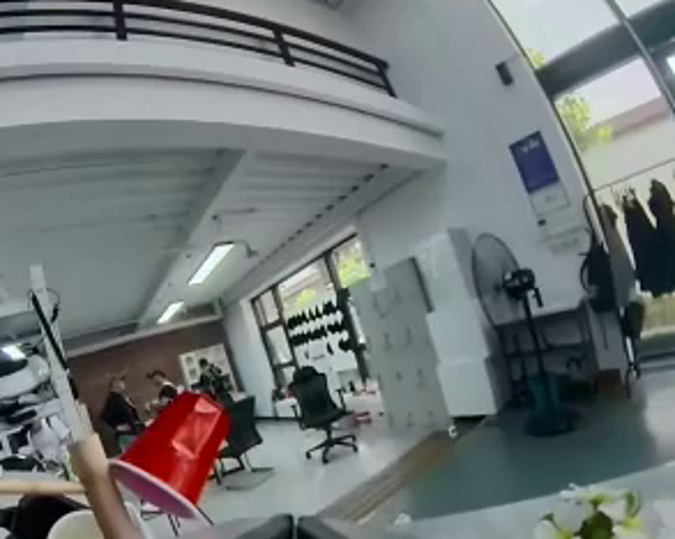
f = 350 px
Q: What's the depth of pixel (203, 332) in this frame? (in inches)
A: It's about 187.9 inches away.
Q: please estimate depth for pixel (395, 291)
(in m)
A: The depth is 3.490 meters.
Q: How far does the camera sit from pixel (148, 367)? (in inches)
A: Estimated at 164.3 inches.
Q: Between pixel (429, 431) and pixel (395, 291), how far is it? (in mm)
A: I get 1479 millimeters.
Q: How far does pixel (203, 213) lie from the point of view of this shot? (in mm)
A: I'd say 2954 millimeters.
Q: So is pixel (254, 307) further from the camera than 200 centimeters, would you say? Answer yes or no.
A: yes
